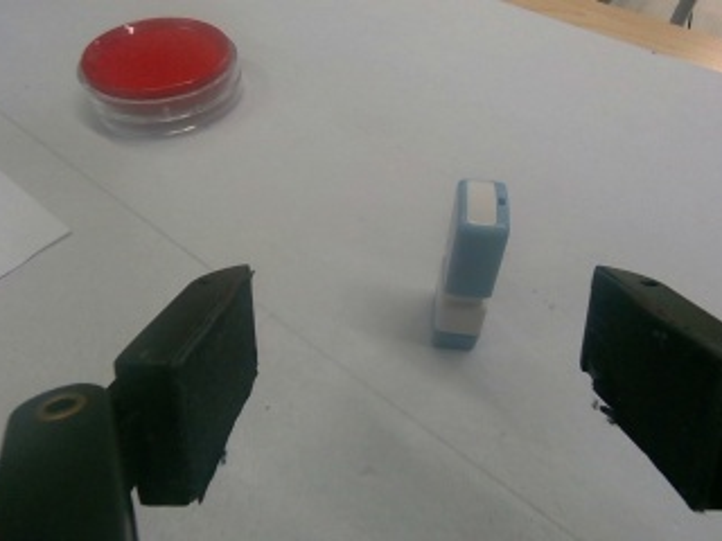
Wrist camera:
Which is at a greater distance from the camera, the surface at <55, 145> or the surface at <147, 488>? -> the surface at <55, 145>
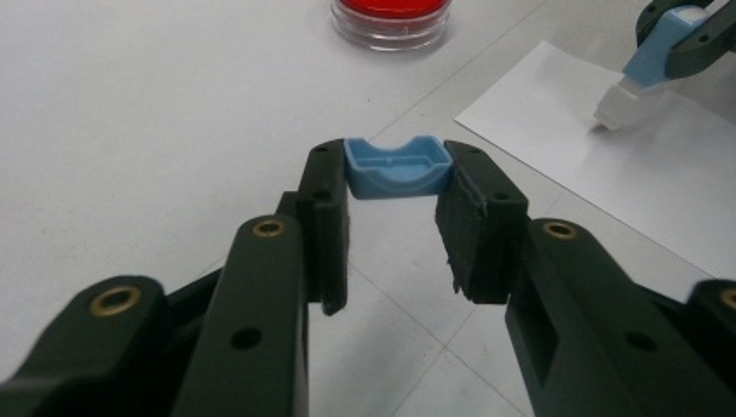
Which is at a greater distance from the camera, the surface at <452, 35> or the surface at <9, 285>? -> the surface at <452, 35>
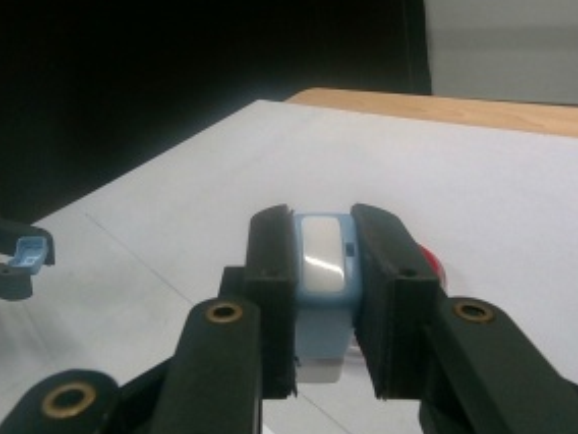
Which is at a greater distance from the camera, the surface at <200, 233> or the surface at <371, 60>? -> the surface at <371, 60>
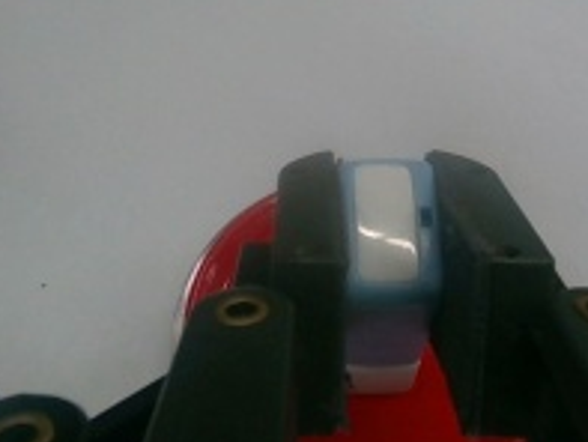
Which is at a greater distance from the camera, the surface at <25, 201> or the surface at <529, 240>? -> the surface at <25, 201>
